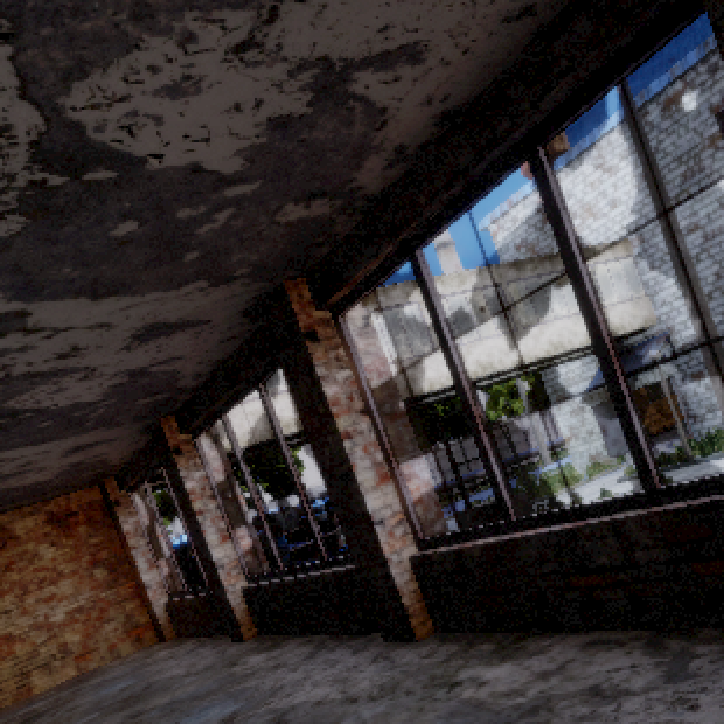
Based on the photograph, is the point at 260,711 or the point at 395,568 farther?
the point at 395,568

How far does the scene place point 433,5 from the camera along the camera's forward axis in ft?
11.7

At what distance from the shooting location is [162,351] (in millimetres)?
7200

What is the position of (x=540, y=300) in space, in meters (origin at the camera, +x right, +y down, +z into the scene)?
(6.87, -2.12, 28.96)

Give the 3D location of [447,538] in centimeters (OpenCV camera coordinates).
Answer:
(70, 143, 583)

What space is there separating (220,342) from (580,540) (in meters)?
4.36

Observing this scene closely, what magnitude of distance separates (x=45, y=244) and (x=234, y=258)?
1450 mm

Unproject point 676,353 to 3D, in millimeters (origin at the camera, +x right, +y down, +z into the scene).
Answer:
(10988, -157, 25851)

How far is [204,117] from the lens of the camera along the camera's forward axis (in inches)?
148

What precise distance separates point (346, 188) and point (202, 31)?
1973 mm

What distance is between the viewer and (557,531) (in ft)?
15.1

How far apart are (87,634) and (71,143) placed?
12.1 m

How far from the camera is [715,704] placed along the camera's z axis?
2.83 m

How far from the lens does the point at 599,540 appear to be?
4.31 metres

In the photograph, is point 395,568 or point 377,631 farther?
point 377,631

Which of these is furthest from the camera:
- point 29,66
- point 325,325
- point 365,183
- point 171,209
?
point 325,325

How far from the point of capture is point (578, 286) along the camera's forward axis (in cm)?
429

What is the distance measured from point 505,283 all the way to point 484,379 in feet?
10.2

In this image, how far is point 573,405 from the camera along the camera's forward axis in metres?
30.2

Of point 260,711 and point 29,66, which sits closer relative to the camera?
point 29,66

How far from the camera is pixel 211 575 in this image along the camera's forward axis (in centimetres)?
1014

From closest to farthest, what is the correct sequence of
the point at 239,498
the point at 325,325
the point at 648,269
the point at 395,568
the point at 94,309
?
the point at 94,309, the point at 395,568, the point at 325,325, the point at 239,498, the point at 648,269

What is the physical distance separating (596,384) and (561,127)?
2437 cm
